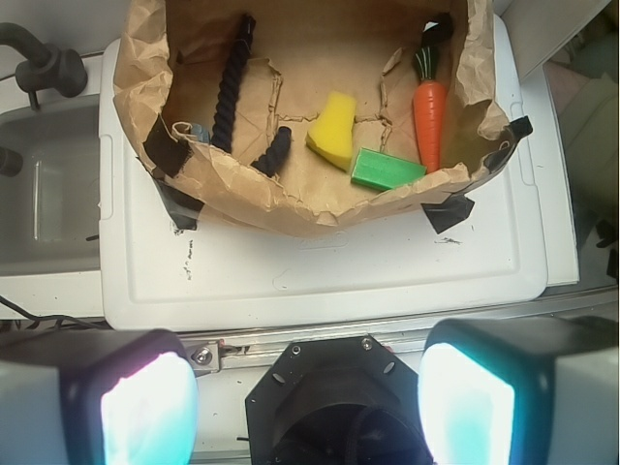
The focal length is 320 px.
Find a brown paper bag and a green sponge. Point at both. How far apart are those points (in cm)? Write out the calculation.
Brown paper bag: at (315, 47), depth ≈ 30.1 cm
Green sponge: at (380, 171), depth ≈ 28.0 cm
Gap across the image ≈ 13.7 cm
Depth gap = 30.1 - 28.0 = 2.1 cm
Distance = √(gap across the image² + depth gap²) = √(13.7² + 2.1²) = 13.9 cm
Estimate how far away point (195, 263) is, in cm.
29.1
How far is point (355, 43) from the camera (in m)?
0.299
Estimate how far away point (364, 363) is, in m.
0.264
